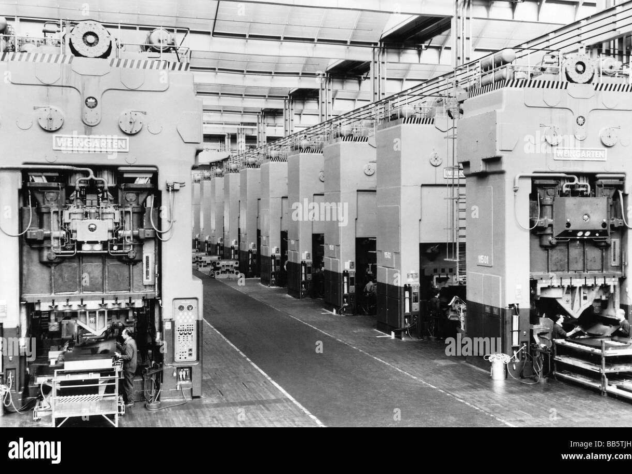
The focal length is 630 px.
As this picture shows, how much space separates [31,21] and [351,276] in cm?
1167

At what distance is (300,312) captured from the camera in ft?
62.3

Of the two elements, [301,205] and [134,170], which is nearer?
[134,170]

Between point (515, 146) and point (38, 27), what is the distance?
14.3 meters

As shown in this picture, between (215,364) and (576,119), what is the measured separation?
8014 millimetres

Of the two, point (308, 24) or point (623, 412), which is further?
point (308, 24)

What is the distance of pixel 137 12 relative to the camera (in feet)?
57.0

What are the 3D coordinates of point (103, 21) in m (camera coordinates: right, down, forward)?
(-5.99, -6.10, 17.93)

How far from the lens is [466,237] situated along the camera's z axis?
39.7ft

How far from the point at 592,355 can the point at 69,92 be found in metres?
9.18

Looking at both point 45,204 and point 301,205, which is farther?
point 301,205

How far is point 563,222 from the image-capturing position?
35.6 feet

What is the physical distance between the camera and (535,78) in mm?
10735

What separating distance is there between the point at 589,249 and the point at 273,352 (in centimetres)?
658

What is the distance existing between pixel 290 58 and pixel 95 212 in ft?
48.1

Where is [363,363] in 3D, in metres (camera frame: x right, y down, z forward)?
(0.93, 2.47, 12.42)

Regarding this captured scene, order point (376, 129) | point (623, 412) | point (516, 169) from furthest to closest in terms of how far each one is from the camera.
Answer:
point (376, 129)
point (516, 169)
point (623, 412)

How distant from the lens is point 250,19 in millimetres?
18606

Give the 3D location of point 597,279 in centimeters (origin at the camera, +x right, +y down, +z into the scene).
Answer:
(499, 75, 1120)

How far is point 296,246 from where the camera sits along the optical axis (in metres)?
22.1

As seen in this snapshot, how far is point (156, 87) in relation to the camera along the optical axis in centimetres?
951

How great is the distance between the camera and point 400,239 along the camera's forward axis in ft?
47.8

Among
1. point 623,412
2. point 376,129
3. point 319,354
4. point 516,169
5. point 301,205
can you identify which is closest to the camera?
point 623,412
